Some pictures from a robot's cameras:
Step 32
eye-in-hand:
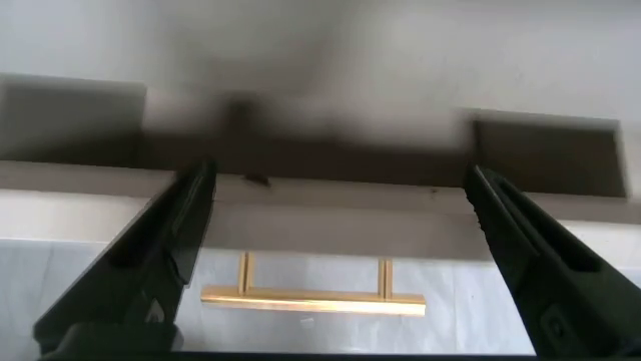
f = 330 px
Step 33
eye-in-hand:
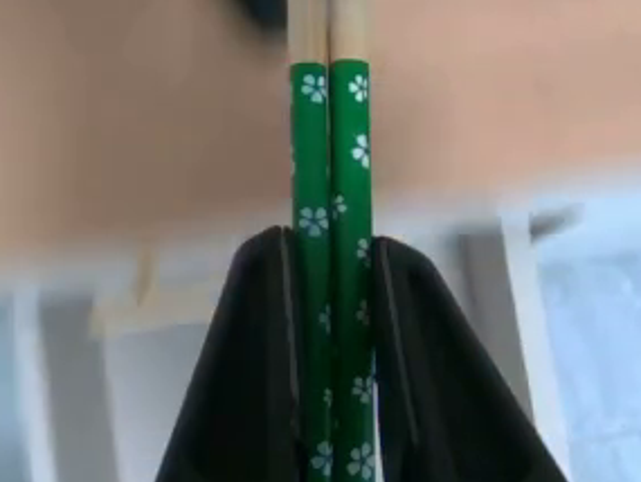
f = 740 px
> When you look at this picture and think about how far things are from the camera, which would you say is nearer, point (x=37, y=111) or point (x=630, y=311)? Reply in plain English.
Of the two, point (x=37, y=111) and point (x=630, y=311), the one nearest the camera is point (x=37, y=111).
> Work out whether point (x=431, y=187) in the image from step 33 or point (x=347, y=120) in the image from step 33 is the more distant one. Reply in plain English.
Between point (x=431, y=187) in the image from step 33 and point (x=347, y=120) in the image from step 33, the more distant from the lens is point (x=431, y=187) in the image from step 33.
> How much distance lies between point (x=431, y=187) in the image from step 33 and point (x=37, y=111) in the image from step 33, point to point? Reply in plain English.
Between point (x=431, y=187) in the image from step 33 and point (x=37, y=111) in the image from step 33, the distance is 136 mm.
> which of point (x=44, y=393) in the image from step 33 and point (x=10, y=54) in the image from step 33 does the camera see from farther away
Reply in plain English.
Of point (x=44, y=393) in the image from step 33 and point (x=10, y=54) in the image from step 33, the one sitting further away is point (x=44, y=393) in the image from step 33.
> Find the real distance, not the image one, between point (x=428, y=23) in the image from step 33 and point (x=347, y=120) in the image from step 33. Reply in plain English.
From point (x=428, y=23) in the image from step 33 to point (x=347, y=120) in the image from step 33 it is 124 mm.
